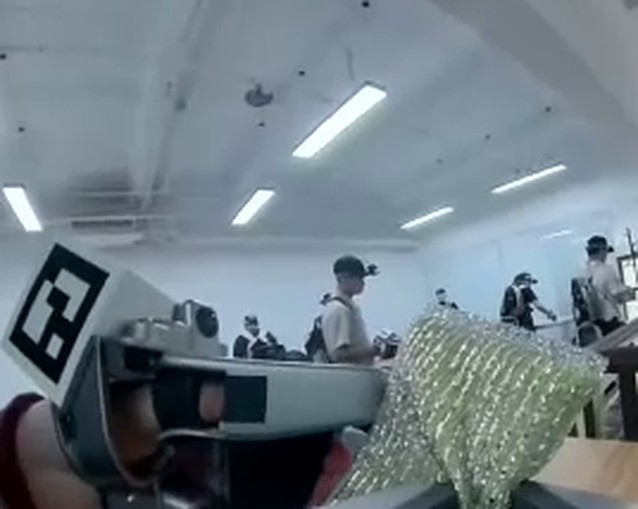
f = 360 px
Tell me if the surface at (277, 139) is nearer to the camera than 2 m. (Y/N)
N
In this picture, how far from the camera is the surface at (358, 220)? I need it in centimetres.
660.1 cm
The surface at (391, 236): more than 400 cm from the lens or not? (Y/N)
Y
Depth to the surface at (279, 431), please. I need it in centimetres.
15.0 cm
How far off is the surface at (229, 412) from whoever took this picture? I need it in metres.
0.148 m
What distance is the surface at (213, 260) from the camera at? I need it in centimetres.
576.0 cm
